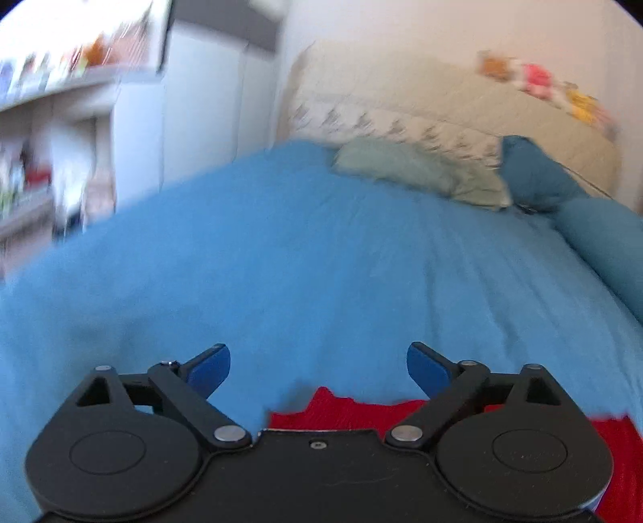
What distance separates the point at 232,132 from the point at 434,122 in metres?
0.911

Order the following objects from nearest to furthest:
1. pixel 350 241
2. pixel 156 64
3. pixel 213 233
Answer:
1. pixel 213 233
2. pixel 350 241
3. pixel 156 64

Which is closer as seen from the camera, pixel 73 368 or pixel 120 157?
pixel 73 368

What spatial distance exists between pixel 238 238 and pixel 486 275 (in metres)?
0.421

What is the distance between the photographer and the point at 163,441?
0.053 metres

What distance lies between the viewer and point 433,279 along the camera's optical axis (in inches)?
16.79

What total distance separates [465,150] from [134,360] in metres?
1.446

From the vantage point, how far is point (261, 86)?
1224 mm

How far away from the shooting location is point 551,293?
1.476 ft

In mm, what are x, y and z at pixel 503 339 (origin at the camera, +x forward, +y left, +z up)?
(322, -236, -75)

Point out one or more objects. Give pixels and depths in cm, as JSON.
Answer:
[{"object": "dark blue pillow", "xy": [534, 172], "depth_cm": 100.8}, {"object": "pale green pillow", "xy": [418, 172], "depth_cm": 93.6}, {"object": "beige headboard", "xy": [442, 104], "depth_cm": 112.4}, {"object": "red garment", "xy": [345, 414], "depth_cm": 21.5}, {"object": "blue bed sheet", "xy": [305, 257], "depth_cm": 42.1}]

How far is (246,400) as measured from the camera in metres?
0.215

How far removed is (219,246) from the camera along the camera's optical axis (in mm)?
405

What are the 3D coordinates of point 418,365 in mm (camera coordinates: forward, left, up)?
(128, -46, -39)

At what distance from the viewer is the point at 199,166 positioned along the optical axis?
0.968m

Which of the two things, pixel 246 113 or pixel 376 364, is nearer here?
pixel 376 364

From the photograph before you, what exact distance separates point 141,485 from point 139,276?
0.334 metres

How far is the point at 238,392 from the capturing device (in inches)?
8.68
